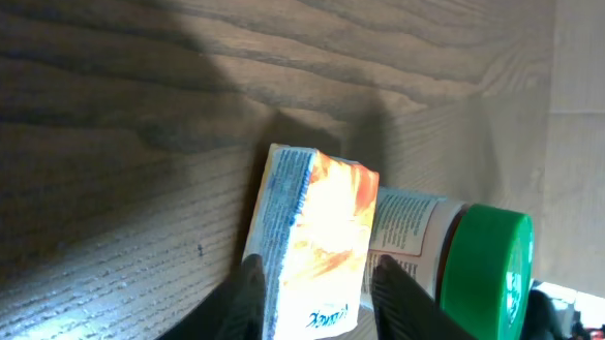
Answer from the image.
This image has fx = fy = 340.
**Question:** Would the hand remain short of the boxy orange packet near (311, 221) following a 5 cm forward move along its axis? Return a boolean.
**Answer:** False

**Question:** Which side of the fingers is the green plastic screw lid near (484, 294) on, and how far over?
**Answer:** Right: 6.3 cm

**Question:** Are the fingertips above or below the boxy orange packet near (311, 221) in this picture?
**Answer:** Below

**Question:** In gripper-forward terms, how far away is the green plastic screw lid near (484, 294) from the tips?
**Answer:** 1.8 cm

